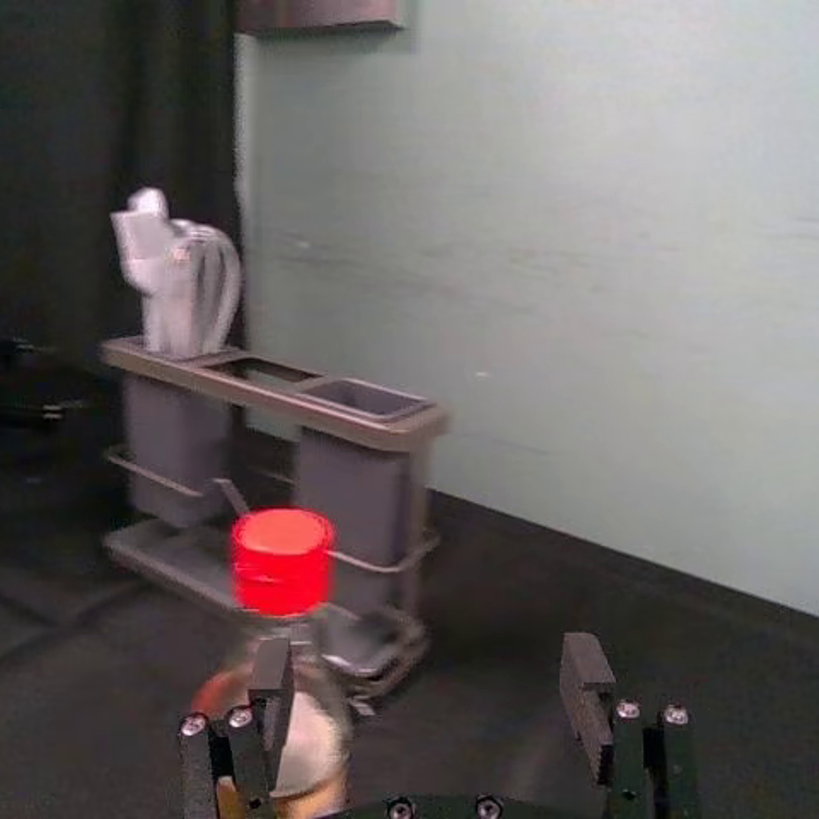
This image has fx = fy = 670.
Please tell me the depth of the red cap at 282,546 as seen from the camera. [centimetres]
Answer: Approx. 19.7 cm
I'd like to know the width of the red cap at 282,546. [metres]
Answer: Approx. 0.029 m
